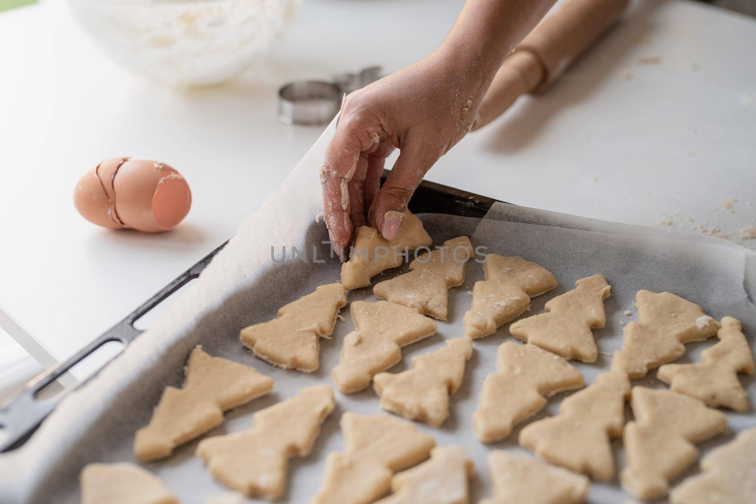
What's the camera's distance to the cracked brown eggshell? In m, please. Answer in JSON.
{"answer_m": 0.579}
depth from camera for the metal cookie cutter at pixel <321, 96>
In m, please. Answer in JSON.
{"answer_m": 0.740}
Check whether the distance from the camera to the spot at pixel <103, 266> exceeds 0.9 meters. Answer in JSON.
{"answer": false}
